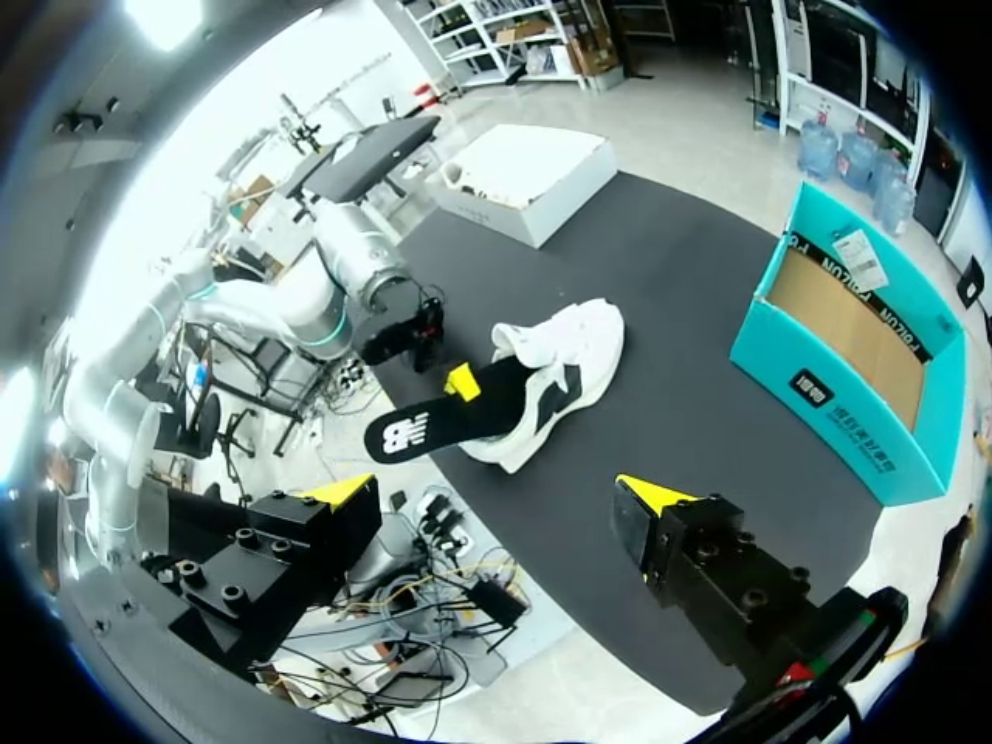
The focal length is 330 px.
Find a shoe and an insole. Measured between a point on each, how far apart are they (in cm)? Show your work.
Shoe: pixel (574, 349), depth ~ 41.2 cm
Insole: pixel (431, 425), depth ~ 35.9 cm
Gap in the image plane ~ 19.3 cm
Depth gap = 41.2 - 35.9 = 5.3 cm
Straight-line distance = sqrt(gap in the image plane**2 + depth gap**2) = sqrt(19.3**2 + 5.3**2) = 20.0 cm
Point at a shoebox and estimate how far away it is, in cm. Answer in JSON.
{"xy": [518, 182], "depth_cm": 57.8}
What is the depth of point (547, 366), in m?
0.387
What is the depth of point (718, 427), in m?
0.363
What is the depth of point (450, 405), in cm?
37.9
